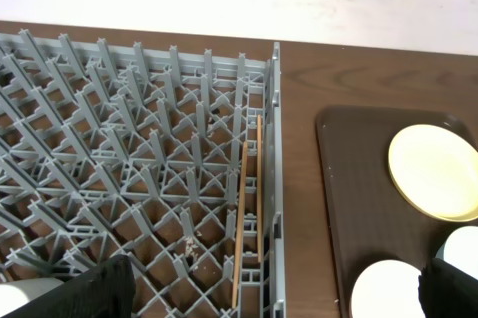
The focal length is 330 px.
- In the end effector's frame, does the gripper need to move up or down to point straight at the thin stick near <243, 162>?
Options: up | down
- down
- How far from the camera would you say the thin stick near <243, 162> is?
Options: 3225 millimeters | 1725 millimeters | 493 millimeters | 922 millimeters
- 493 millimeters
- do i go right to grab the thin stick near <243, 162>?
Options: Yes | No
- No
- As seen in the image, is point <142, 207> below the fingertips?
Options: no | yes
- no
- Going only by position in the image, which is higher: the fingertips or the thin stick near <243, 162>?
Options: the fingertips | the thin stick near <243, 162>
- the thin stick near <243, 162>
